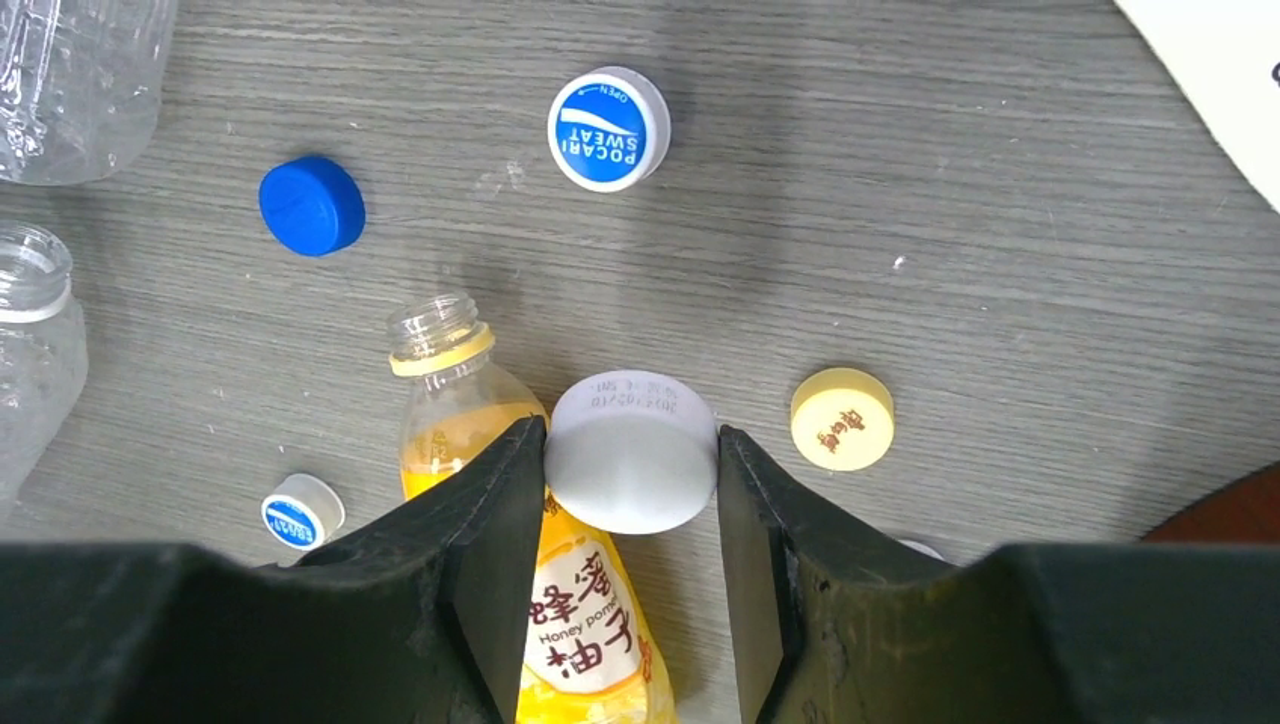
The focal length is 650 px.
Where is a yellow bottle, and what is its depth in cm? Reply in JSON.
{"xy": [593, 677], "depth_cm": 21.2}
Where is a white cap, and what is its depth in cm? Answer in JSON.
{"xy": [610, 116], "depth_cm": 16.2}
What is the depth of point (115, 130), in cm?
18.8
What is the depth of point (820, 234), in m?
0.178
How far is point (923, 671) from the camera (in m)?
0.047
